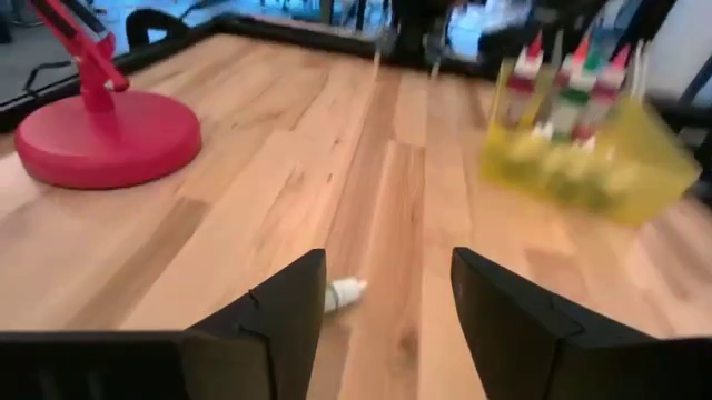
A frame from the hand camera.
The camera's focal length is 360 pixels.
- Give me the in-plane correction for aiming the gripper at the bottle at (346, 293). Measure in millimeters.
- left 18 millimeters, down 78 millimeters
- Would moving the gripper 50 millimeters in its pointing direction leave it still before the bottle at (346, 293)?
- yes
